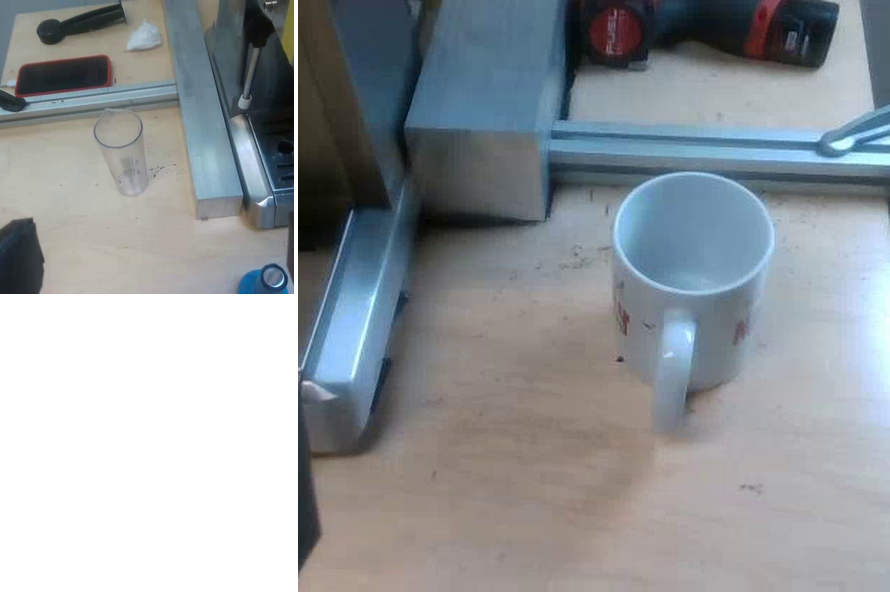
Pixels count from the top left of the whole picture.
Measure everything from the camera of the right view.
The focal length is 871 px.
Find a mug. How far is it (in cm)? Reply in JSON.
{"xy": [693, 278], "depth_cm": 51.5}
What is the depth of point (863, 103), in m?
0.640
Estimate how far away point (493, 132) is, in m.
0.510
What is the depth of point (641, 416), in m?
0.480
